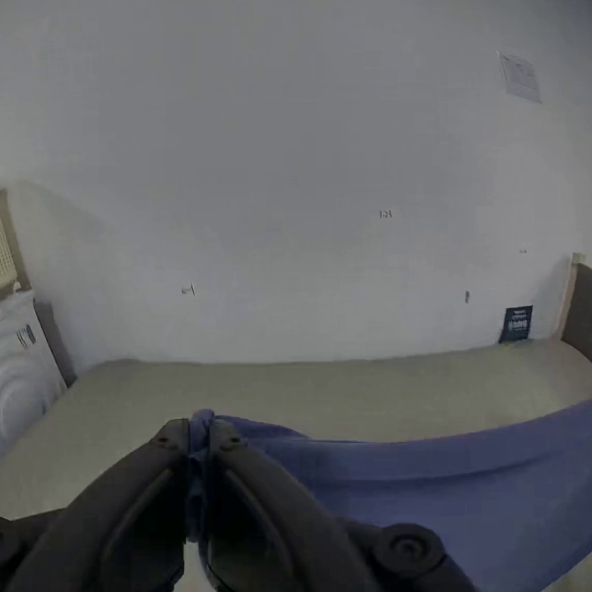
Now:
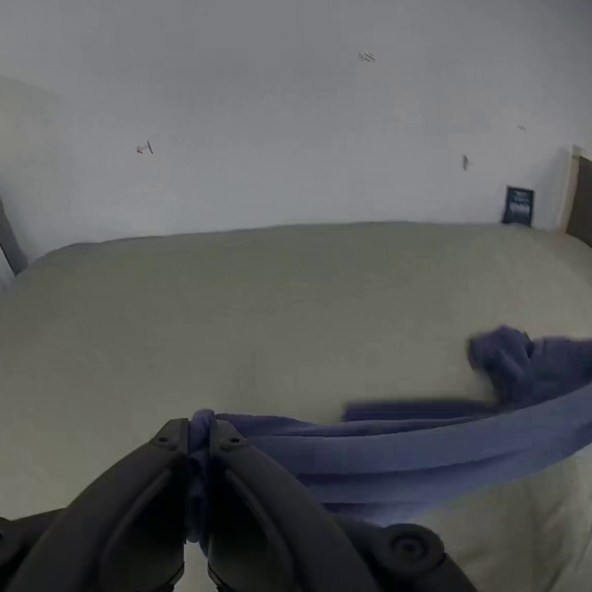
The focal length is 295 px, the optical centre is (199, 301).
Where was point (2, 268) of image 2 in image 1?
[55, 378]
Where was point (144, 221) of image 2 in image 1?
[184, 349]
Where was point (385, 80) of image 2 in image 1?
[402, 235]
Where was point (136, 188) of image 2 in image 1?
[179, 322]
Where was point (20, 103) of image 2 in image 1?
[74, 228]
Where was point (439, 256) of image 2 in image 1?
[430, 400]
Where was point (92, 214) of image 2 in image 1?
[138, 337]
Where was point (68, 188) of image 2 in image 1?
[118, 312]
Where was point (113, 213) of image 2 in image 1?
[157, 339]
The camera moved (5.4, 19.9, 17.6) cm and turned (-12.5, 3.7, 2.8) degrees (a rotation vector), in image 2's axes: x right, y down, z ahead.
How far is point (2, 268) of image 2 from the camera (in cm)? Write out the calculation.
In image 1: (55, 378)
Lens distortion: too large to triangulate
Depth by eye: about 91.2 cm
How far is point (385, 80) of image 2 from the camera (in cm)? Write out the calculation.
In image 1: (402, 235)
Lens distortion: too large to triangulate
Depth by eye: about 53.1 cm
